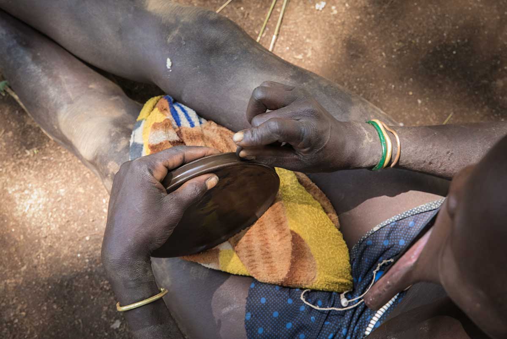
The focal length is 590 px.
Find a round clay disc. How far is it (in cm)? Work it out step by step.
Pixel: (219, 202)
Edges: (153, 255), (264, 165)
Apparent size = sqrt((264 - 153)^2 + (255 - 165)^2) = 143 px
True size: about 17.1 cm
Depth = focal length * true size / apparent size = 590 * 17.1 / 143 = 70.6 cm
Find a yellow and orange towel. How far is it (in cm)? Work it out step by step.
Pixel: (279, 231)
Edges: (143, 107), (344, 290)
Apparent size = sqrt((344 - 143)^2 + (290 - 107)^2) = 272 px
True size: about 35.2 cm
Depth = focal length * true size / apparent size = 590 * 35.2 / 272 = 76.4 cm
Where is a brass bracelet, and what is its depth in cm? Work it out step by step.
Pixel: (141, 302)
Edges: (117, 310), (168, 291)
Apparent size = sqrt((168 - 117)^2 + (310 - 291)^2) = 54 px
True size: about 6.2 cm
Depth = focal length * true size / apparent size = 590 * 6.2 / 54 = 67.7 cm
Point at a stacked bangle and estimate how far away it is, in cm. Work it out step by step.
Pixel: (385, 144)
Edges: (380, 120), (391, 167)
Apparent size = sqrt((391 - 380)^2 + (167 - 120)^2) = 48 px
True size: about 5.9 cm
Depth = focal length * true size / apparent size = 590 * 5.9 / 48 = 72.5 cm
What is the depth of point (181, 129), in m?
0.804
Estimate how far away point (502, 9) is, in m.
1.114
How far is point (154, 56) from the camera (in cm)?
83.5
